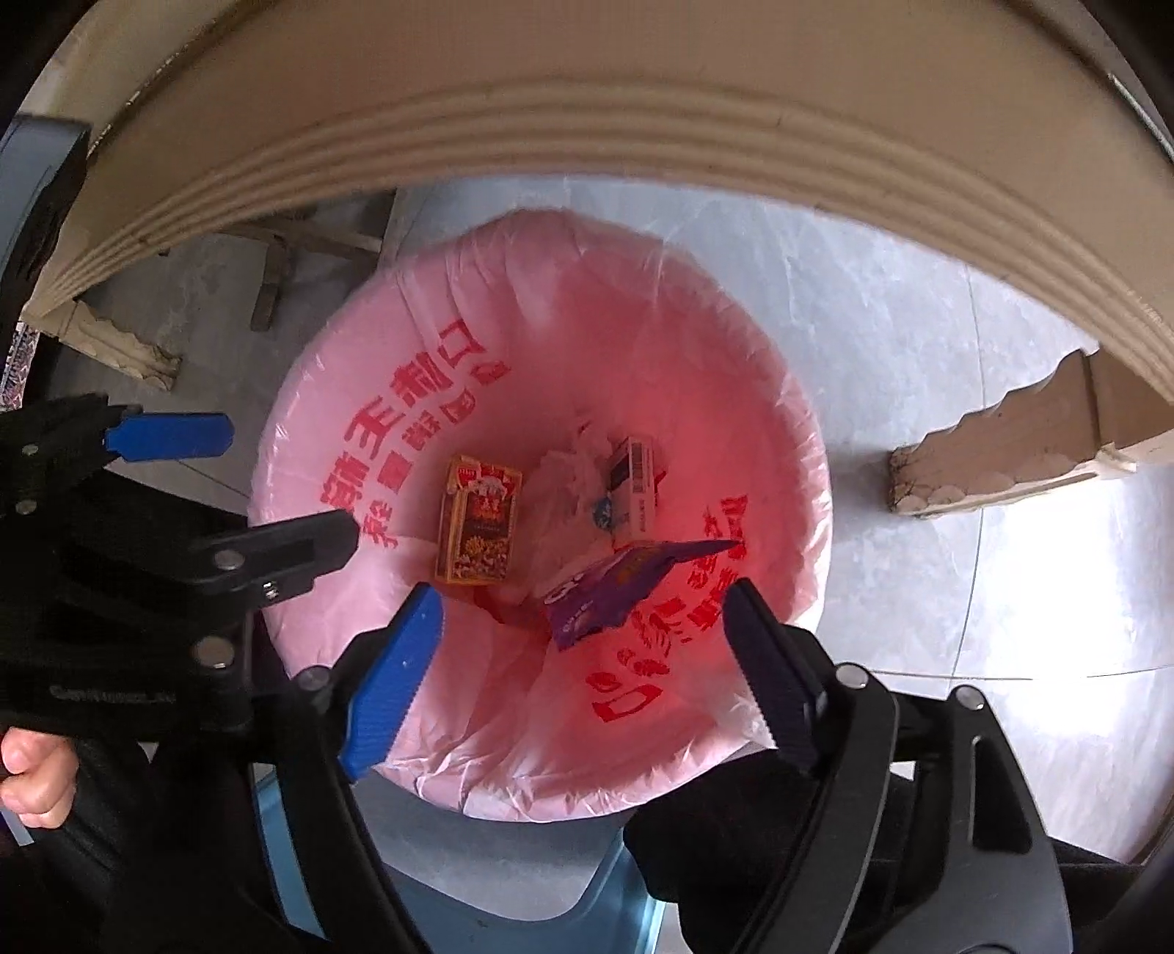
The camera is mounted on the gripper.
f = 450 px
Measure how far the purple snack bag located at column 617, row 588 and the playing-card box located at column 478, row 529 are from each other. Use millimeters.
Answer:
139
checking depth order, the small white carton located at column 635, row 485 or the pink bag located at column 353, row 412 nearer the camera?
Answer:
pink bag
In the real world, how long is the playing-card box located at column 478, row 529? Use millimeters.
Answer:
91
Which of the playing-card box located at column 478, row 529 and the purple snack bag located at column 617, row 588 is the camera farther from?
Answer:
playing-card box
